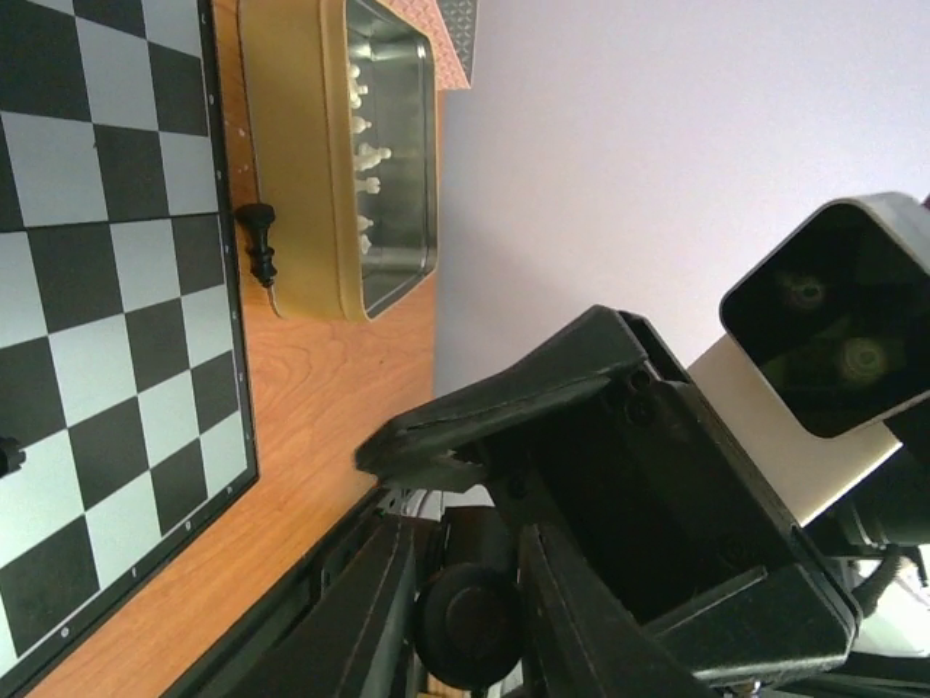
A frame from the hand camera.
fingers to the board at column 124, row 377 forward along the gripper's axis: 11.1 centimetres
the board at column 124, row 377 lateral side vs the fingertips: left
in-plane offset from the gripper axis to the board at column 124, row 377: left 12.6 centimetres and down 2.4 centimetres
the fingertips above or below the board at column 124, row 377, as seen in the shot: below
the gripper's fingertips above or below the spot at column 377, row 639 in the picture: above
